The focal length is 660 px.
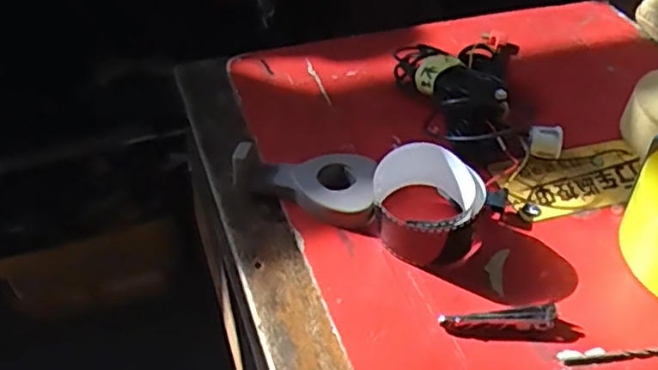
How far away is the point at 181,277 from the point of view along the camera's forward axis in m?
1.375

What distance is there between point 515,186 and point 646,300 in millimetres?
106

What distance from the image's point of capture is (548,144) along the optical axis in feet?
1.459

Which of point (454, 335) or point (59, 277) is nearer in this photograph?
point (454, 335)

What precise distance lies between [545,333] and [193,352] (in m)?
1.242

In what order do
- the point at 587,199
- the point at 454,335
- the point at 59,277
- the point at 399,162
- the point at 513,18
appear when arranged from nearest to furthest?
the point at 454,335 → the point at 399,162 → the point at 587,199 → the point at 513,18 → the point at 59,277

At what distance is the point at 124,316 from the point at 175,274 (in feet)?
0.452

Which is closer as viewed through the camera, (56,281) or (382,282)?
(382,282)

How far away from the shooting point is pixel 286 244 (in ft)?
1.324

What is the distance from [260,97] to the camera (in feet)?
1.664

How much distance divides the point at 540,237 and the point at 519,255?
2.2 cm

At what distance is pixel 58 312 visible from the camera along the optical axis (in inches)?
51.10

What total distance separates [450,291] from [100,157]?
95.3cm

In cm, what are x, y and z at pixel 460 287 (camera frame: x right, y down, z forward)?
(7.5, 5.9, 37.6)

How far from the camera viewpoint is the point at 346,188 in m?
0.416

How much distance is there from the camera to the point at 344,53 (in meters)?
0.554

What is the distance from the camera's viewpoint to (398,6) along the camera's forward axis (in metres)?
1.326

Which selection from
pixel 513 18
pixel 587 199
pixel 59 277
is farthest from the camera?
pixel 59 277

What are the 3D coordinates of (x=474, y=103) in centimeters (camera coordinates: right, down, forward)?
(10.2, -5.7, 46.0)

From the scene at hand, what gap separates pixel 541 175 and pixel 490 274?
100 mm

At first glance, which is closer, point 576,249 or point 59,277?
point 576,249

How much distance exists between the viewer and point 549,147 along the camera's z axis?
44.5 cm

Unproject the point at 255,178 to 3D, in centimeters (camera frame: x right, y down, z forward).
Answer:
(-4.7, -0.4, 42.6)
